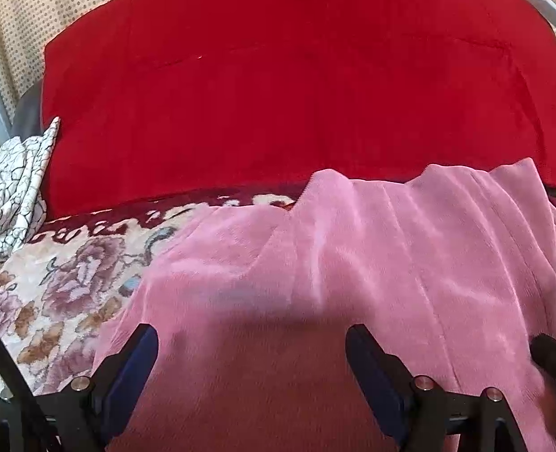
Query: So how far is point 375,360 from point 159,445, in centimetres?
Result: A straight line from point 375,360 to point 159,445 would be 9.4 cm long.
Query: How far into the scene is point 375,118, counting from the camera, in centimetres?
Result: The depth of point 375,118 is 36.6 cm.
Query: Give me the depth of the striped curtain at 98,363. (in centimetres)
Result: I can't see the striped curtain here.
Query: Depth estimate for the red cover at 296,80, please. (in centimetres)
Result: From where the picture was taken, the red cover at 296,80 is about 37.8 cm away.
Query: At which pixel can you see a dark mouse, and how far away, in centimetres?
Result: I'd need a view that shows the dark mouse, and this one doesn't.
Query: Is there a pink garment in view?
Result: Yes.
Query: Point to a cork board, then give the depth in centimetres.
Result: I'd need a view that shows the cork board, and this one doesn't.
